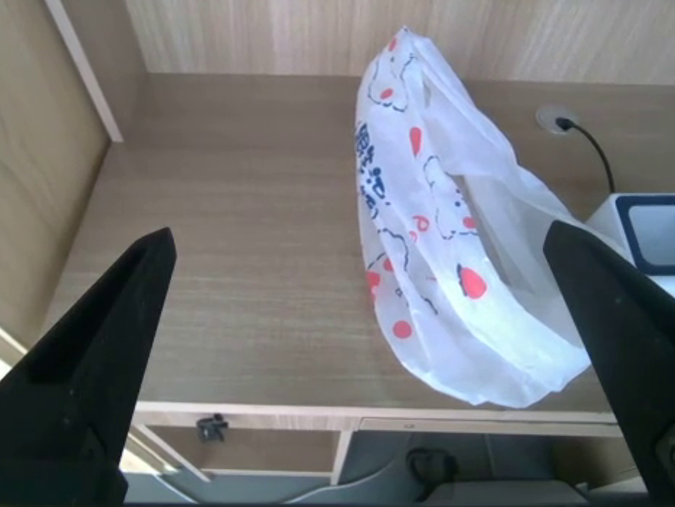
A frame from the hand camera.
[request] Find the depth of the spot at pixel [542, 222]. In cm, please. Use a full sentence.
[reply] In this image, the depth of the spot at pixel [542, 222] is roughly 51.2 centimeters.
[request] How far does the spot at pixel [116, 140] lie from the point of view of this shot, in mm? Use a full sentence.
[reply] The spot at pixel [116, 140] sits 594 millimeters from the camera.
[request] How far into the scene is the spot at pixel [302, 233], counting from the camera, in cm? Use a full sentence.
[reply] In camera coordinates, the spot at pixel [302, 233] has a depth of 53.3 centimeters.
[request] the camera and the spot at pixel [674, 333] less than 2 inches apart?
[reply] no
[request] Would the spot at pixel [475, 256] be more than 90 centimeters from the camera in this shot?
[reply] no
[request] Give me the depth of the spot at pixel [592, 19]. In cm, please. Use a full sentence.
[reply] From where the picture was taken, the spot at pixel [592, 19] is about 62.7 centimeters away.
